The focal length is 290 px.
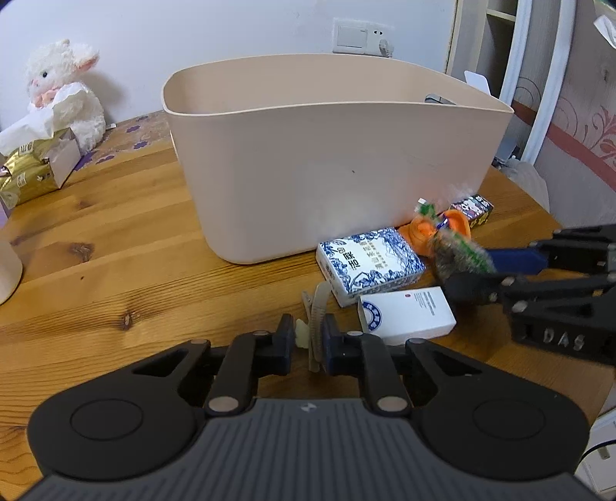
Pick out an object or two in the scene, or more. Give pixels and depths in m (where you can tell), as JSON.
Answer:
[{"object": "tall beige bin", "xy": [331, 162], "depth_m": 0.152}, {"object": "gold tissue pack", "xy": [32, 170]}, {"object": "orange soft pouch", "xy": [423, 232], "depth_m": 0.199}, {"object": "white box", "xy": [407, 314], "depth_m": 0.166}, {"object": "dark cartoon-print box", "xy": [471, 210], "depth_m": 0.233}, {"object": "blue-patterned box", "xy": [370, 266], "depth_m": 0.183}]

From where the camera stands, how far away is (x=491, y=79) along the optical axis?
2.240ft

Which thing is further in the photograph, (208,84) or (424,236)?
(208,84)

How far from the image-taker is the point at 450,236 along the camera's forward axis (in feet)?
0.572

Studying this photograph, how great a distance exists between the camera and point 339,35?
51.4 centimetres

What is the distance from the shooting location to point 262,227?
0.175 meters

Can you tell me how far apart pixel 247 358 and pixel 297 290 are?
11.2 centimetres

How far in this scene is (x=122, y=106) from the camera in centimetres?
43.8

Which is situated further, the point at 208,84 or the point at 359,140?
the point at 208,84

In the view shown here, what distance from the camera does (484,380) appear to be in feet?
0.201

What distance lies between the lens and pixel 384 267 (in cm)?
18.3

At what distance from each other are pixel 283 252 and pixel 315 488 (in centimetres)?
17.0

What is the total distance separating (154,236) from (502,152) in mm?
685

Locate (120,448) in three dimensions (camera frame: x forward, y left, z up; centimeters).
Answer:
(3.8, 3.8, -3.9)

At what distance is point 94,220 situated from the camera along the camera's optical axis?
9.46 inches

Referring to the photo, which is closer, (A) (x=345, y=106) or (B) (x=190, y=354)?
(B) (x=190, y=354)

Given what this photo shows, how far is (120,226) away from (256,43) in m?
0.473

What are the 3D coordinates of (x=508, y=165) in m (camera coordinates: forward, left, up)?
(0.514, -0.455, 0.197)
